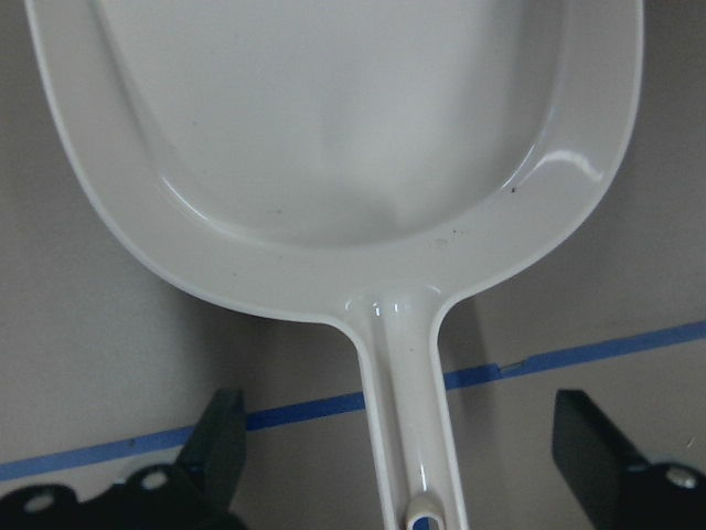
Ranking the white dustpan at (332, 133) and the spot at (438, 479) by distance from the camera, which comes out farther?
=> the white dustpan at (332, 133)
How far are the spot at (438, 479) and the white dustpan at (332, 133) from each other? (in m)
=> roughly 0.155 m
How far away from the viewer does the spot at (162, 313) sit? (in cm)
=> roughly 24.4 cm
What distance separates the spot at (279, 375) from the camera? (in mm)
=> roughly 255 mm
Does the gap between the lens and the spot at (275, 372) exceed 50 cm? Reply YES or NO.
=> NO
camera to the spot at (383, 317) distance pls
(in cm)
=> roughly 21.1 cm
